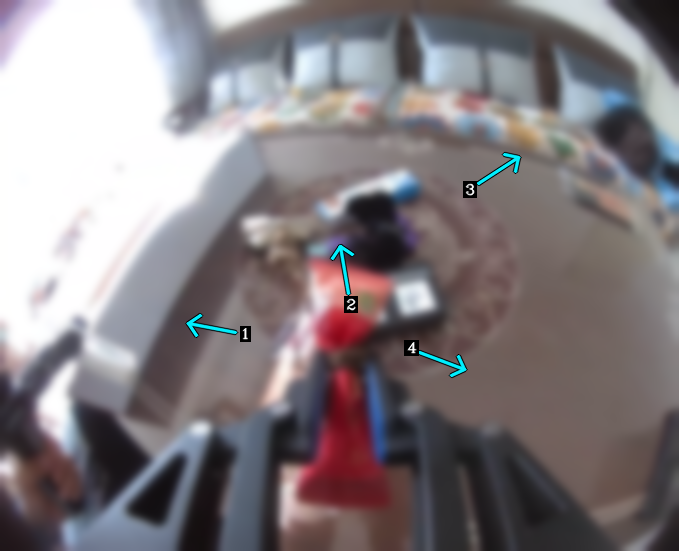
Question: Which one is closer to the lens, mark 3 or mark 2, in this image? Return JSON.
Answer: {"answer": "mark 2"}

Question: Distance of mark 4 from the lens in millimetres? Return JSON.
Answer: {"answer_mm": 222}

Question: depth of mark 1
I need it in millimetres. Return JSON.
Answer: {"answer_mm": 304}

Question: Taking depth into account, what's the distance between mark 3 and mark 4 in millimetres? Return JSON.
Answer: {"answer_mm": 452}

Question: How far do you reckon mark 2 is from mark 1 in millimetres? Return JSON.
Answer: {"answer_mm": 224}

